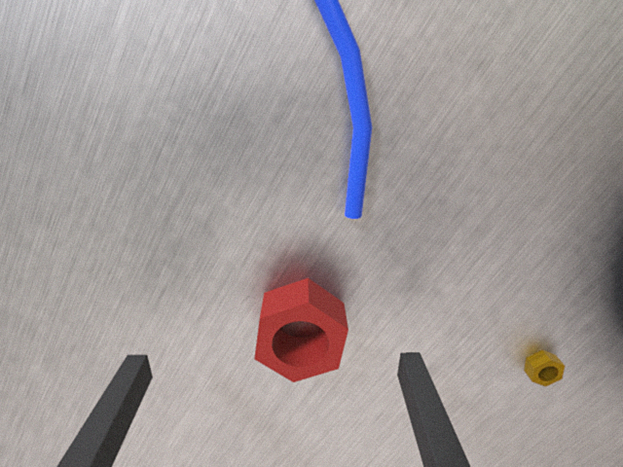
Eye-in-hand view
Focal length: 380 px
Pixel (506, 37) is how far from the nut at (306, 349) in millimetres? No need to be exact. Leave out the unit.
127
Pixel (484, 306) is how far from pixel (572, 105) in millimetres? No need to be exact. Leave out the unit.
79
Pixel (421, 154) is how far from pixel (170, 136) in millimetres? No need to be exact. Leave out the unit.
84
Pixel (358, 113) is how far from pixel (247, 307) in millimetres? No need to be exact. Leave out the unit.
86
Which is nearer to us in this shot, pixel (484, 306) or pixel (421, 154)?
pixel (421, 154)
